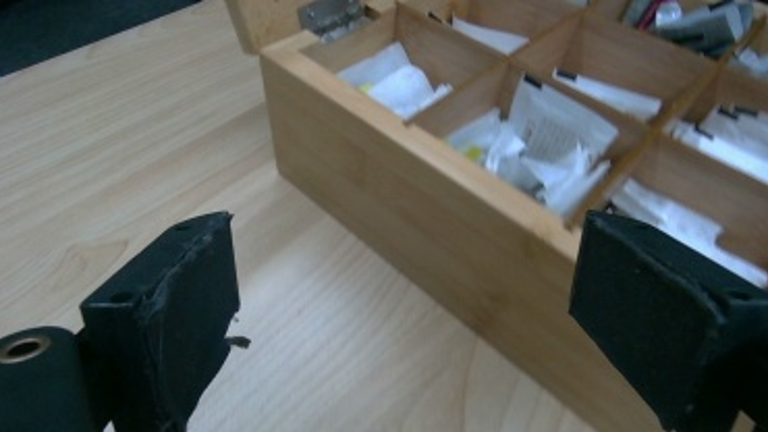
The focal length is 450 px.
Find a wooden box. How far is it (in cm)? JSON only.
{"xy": [468, 235], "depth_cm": 16.6}
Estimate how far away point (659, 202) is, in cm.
17.9
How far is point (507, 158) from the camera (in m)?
0.175
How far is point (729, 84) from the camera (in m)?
0.206
